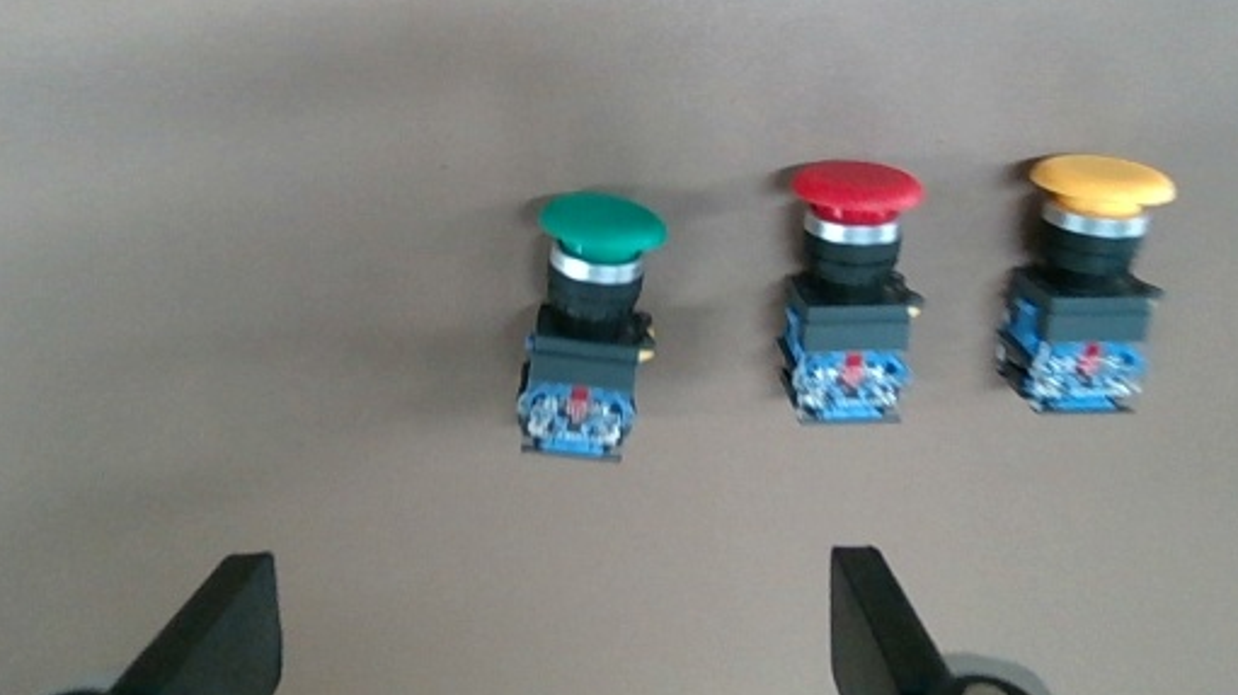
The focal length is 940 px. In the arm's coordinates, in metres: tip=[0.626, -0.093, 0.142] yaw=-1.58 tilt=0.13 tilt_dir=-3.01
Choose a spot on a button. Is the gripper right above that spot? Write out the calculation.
Button: at (597, 332)
Spot straight below the gripper: (567, 324)
Offset right in the image: about 0.009 m
Offset up in the image: about -0.002 m
Image right, in the arm's axes = (cos(yaw), sin(yaw)) = (cos(-1.58), sin(-1.58)) = (-0.009, -1.000)
Image up, in the arm's axes = (-sin(yaw), cos(yaw)) = (1.000, -0.009)
Move = offset right * image right + offset up * image up = 0.009 * (-0.009, -1.000) + (-0.002) * (1.000, -0.009) = (-0.002, -0.009) m
Target = tip + move = (0.626, -0.093) + (-0.002, -0.009) = (0.624, -0.102) m
Length of the move = sqrt((-0.002)^2 + (-0.009)^2) = 0.009 m
Lined up (within 0.02 m)? 0.009 < 0.02, so yes
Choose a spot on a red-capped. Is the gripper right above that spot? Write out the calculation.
Red-capped: at (851, 296)
Spot straight below the gripper: (567, 324)
Offset right in the image: about 0.086 m
Offset up in the image: about 0.007 m
Image right, in the arm's axes = (cos(yaw), sin(yaw)) = (cos(-1.58), sin(-1.58)) = (-0.009, -1.000)
Image up, in the arm's axes = (-sin(yaw), cos(yaw)) = (1.000, -0.009)
Move = offset right * image right + offset up * image up = 0.086 * (-0.009, -1.000) + 0.007 * (1.000, -0.009) = (0.006, -0.086) m
Target = tip + move = (0.626, -0.093) + (0.006, -0.086) = (0.632, -0.179) m
Length of the move = sqrt(0.006^2 + (-0.086)^2) = 0.086 m
Lined up (within 0.02 m)? 0.086 >= 0.02, so no
